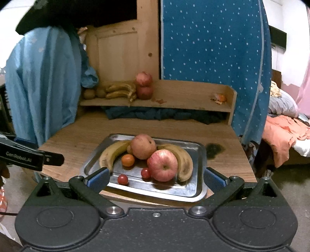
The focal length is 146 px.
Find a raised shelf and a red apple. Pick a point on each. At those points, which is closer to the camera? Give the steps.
Raised shelf: at (184, 101), depth ≈ 56.0 cm
Red apple: at (164, 165), depth ≈ 29.0 cm
Depths: 29.0 < 56.0
Answer: red apple
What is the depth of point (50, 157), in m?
0.15
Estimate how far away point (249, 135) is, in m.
0.59
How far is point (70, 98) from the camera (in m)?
0.54
